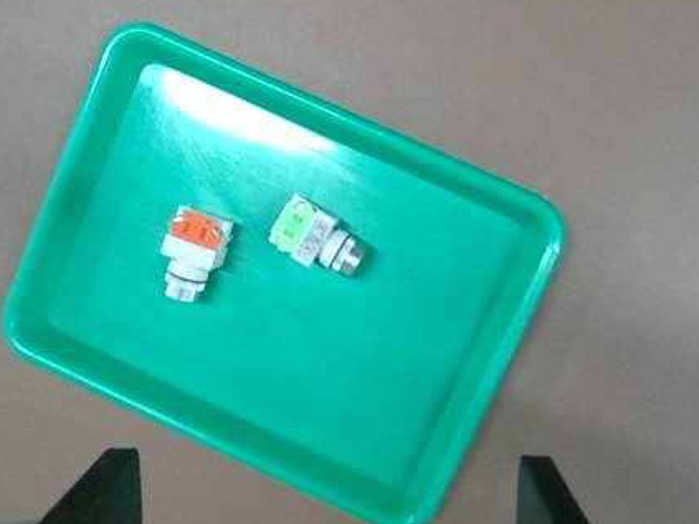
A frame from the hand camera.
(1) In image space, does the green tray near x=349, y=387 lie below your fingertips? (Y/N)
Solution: N
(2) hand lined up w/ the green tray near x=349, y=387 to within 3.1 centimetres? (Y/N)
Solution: N
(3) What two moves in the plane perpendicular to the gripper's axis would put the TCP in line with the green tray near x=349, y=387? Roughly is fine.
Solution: left: 1 centimetre; down: 6 centimetres
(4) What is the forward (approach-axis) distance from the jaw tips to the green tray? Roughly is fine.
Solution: 30 centimetres
